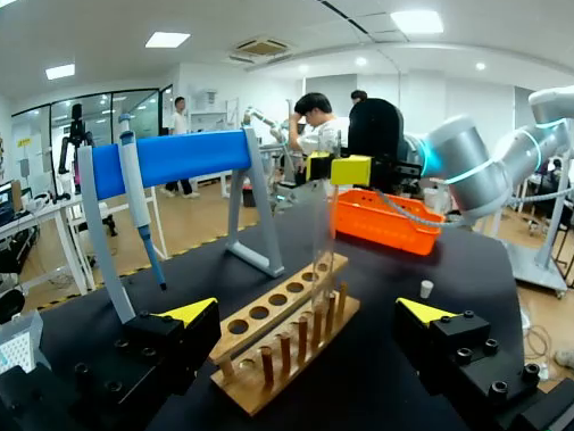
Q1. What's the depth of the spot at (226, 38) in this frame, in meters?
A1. Approximately 2.973 m

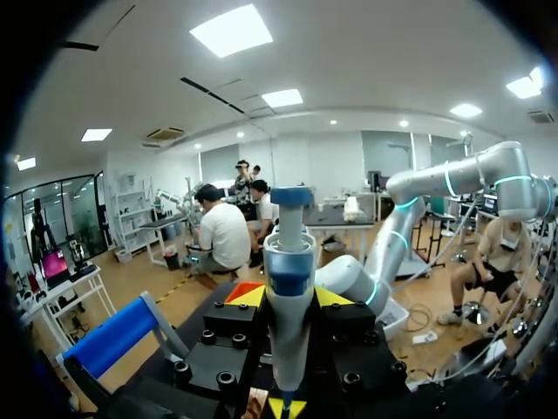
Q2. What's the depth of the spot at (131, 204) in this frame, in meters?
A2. Approximately 3.322 m

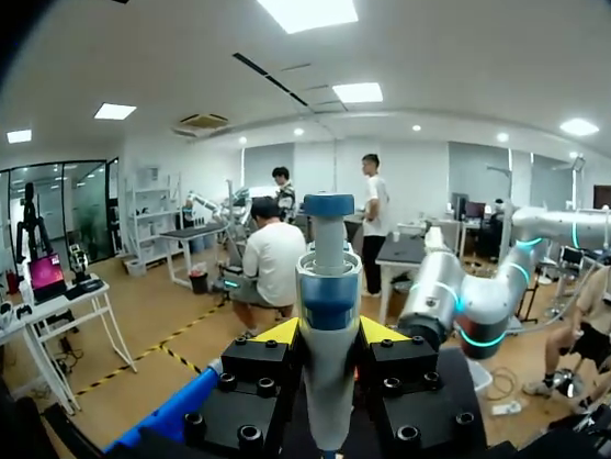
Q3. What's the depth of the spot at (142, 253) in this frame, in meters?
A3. Approximately 3.548 m

